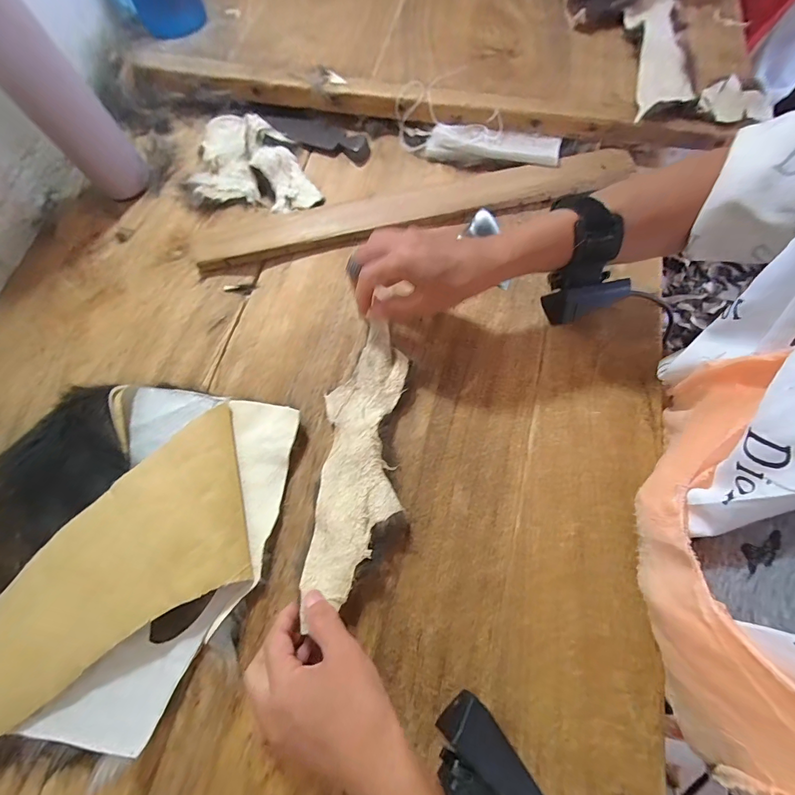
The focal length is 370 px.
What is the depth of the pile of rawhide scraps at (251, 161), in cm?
43.6
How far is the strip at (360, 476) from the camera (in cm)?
31.9
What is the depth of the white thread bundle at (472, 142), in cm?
42.8
